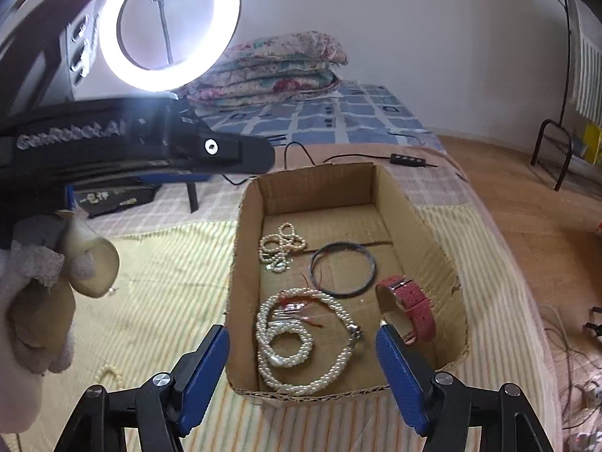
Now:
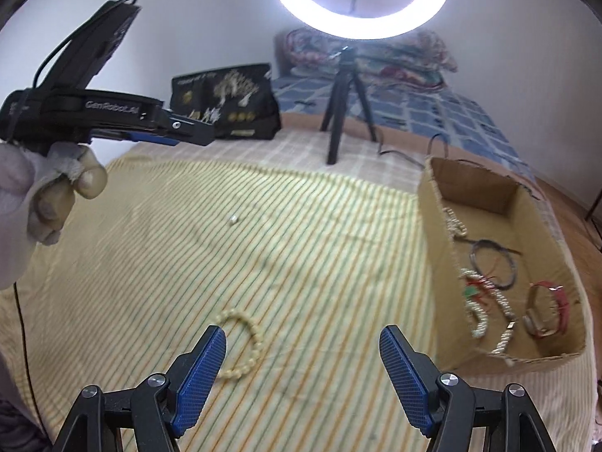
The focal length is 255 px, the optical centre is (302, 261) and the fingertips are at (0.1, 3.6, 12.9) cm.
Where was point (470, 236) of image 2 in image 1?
[312, 246]
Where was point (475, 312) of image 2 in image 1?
[299, 335]
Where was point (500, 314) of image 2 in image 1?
[342, 328]
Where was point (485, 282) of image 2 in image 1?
[319, 296]
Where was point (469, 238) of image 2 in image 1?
[311, 248]
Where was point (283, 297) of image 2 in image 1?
[136, 350]
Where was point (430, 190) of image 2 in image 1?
[244, 217]
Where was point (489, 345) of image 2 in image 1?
[319, 370]
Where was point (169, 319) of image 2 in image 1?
[78, 378]
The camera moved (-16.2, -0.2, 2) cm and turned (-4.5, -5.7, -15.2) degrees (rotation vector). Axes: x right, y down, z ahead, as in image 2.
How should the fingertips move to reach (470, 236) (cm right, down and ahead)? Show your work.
In image 1: (312, 246)
Lens distortion: too large to triangulate
Depth ≈ 26.7 cm
Right of the camera ≈ 21.0 cm
Down from the camera ≈ -3.0 cm
Offset = (right, down, depth) - fingertips = (21.0, -3.0, 26.7) - (0.1, 3.6, 12.9) = (20.9, -6.6, 13.8) cm
Is that point where the fingertips would close? no
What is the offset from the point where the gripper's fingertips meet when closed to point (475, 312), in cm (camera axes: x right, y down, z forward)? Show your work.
In image 1: (299, 335)
Lens distortion: too large to triangulate
Depth ≈ 19.8 cm
Right of the camera ≈ 16.4 cm
Down from the camera ≈ 4.9 cm
Offset = (right, down, depth) - fingertips = (16.4, 4.9, 19.8) - (0.1, 3.6, 12.9) = (16.3, 1.3, 6.9) cm
Is that point where the fingertips would close? no
